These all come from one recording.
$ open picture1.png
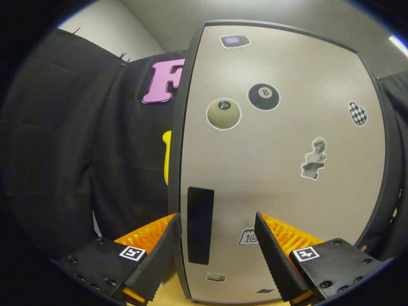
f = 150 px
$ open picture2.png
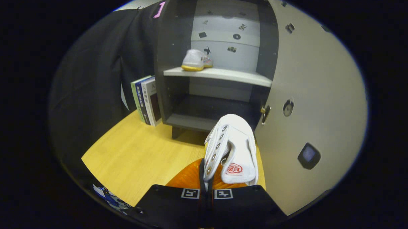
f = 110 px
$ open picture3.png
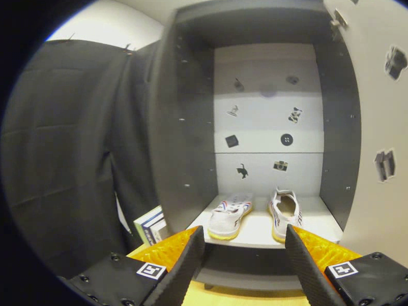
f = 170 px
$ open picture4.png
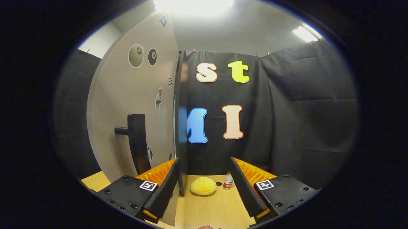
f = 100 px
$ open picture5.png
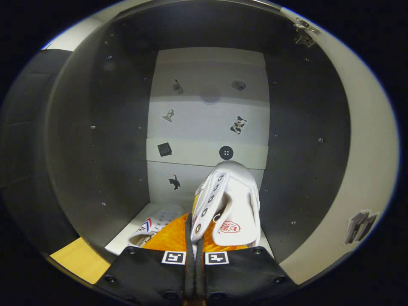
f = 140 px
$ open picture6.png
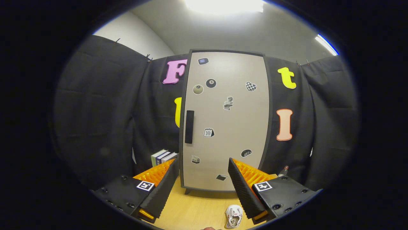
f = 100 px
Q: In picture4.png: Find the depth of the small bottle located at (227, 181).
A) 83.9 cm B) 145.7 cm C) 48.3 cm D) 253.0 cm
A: C
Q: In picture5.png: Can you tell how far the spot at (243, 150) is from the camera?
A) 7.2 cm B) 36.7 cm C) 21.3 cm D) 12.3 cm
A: B
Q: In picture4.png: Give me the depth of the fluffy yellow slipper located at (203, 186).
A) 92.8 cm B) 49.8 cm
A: B
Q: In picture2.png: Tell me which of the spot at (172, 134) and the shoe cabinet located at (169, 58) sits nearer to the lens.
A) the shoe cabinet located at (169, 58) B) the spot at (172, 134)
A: A
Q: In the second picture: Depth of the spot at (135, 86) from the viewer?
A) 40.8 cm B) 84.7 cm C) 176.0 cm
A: A
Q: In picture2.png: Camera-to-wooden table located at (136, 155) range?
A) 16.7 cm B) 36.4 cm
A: B
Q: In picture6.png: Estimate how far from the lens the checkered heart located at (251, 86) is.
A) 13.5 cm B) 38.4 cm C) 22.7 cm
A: B
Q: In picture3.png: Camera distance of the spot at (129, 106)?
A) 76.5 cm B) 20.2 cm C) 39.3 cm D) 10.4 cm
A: A
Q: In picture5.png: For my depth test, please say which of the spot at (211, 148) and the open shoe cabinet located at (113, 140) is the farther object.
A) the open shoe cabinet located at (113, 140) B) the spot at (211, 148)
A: B
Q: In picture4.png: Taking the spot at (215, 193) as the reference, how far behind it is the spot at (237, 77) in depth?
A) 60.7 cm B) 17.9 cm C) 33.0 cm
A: C
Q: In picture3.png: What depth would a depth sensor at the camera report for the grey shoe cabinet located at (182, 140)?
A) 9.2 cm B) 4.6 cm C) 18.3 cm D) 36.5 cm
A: D
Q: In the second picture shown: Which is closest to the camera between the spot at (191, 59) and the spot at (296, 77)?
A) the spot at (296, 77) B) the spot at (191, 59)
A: A
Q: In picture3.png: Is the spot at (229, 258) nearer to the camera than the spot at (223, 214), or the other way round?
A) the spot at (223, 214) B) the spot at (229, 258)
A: A
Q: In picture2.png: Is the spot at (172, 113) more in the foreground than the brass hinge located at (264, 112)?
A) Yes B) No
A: B
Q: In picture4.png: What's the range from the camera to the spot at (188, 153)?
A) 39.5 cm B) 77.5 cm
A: B
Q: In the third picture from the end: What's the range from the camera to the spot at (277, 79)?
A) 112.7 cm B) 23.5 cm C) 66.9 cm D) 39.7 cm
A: C
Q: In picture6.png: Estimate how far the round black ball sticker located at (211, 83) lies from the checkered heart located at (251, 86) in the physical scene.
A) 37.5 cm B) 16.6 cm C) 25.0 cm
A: B
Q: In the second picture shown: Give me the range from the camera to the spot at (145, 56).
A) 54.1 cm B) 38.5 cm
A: A
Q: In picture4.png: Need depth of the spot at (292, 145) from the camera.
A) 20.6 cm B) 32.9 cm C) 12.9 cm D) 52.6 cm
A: D
